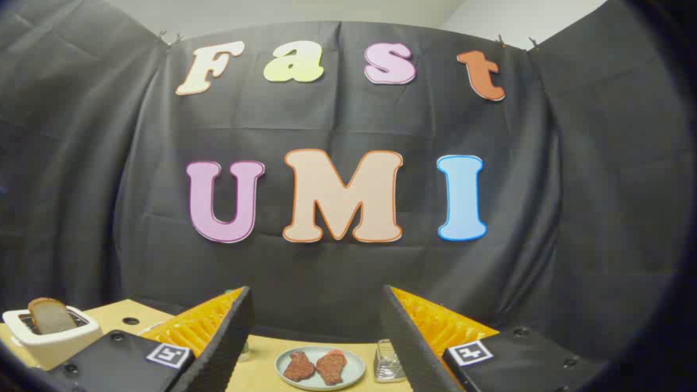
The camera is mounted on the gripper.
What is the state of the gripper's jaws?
Open
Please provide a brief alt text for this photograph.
A two-fingered gripper faces a table with food and a toaster, in front of a dark curtain decorated with colourful letters.
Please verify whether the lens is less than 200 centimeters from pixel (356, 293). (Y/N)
Y.
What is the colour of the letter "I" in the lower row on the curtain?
The letter "I" is blue.
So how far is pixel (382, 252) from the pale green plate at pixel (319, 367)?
41.5 centimeters.
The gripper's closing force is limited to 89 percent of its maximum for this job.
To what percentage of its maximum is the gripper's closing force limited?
89 percent
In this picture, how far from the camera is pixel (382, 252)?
74.9 centimeters.
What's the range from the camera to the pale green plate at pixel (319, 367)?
46.4 centimeters.
